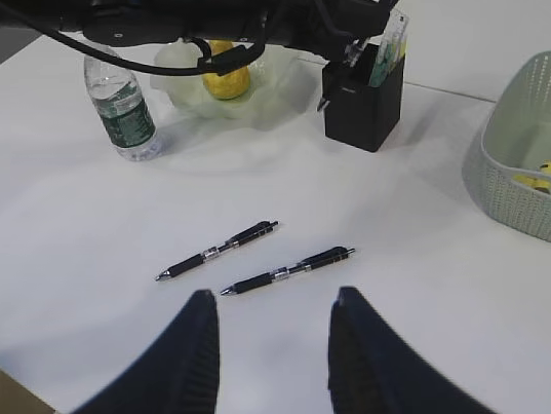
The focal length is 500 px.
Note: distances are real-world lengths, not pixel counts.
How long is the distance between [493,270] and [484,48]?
1.264 feet

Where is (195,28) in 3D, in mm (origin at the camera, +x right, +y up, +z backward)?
(-67, 149, -418)

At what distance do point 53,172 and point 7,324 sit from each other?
0.23 meters

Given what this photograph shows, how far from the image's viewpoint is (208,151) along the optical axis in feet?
2.21

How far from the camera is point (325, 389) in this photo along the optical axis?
1.473 ft

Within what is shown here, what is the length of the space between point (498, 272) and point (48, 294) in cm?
47.2

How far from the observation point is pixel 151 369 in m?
0.08

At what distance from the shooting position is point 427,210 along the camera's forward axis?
562 mm

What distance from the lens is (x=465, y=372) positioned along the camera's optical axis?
0.44m

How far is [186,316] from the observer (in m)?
0.10

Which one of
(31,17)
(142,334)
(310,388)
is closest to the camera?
(31,17)

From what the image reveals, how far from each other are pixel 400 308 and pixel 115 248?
1.068 ft

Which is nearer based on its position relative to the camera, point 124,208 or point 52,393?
point 52,393

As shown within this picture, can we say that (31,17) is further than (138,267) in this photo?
No

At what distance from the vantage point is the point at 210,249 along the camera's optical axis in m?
0.56

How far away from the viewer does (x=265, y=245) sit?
560 mm

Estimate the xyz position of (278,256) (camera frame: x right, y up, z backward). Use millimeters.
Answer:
(3, -53, -547)

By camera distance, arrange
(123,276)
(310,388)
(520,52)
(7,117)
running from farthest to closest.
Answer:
(7,117), (520,52), (123,276), (310,388)

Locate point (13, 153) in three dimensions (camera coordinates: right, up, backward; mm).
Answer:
(-376, 77, -728)

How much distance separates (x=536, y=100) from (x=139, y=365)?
0.63 m

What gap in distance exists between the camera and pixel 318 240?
0.56 metres

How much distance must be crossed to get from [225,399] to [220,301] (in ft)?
0.33
